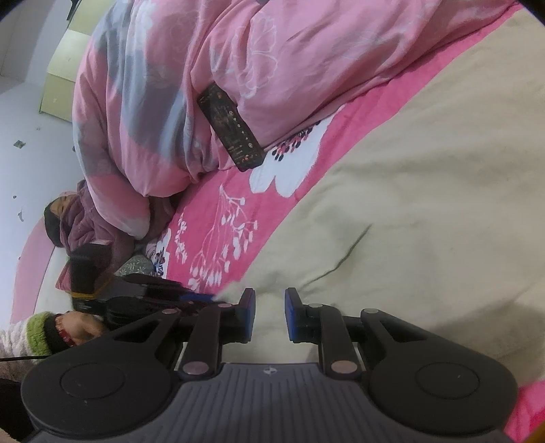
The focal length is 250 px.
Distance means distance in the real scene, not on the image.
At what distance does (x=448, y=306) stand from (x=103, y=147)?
0.701 meters

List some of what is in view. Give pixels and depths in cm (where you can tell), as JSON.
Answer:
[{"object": "yellowish cabinet", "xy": [64, 61]}, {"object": "bunched pink-and-grey quilt", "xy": [211, 78], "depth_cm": 36.2}, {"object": "pale floor", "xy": [20, 177]}]

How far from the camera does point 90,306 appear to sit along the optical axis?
0.230 metres

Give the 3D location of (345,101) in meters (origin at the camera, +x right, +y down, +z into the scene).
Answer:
(0.093, -0.160, 0.272)

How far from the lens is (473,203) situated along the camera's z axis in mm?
125

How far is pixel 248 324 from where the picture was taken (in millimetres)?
95

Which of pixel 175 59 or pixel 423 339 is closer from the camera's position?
pixel 423 339

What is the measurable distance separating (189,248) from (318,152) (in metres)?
0.362

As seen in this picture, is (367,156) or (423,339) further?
(367,156)

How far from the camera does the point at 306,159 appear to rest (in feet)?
1.013

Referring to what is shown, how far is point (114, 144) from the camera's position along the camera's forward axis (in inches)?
19.70

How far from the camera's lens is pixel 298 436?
0.121ft

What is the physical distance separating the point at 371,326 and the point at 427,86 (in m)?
0.218

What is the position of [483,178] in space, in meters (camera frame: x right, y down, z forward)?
(0.142, -0.037, 0.122)

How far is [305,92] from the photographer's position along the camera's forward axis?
273mm

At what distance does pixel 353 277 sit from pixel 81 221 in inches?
36.55

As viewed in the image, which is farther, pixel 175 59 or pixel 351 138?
pixel 175 59

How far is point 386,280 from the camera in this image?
163 millimetres
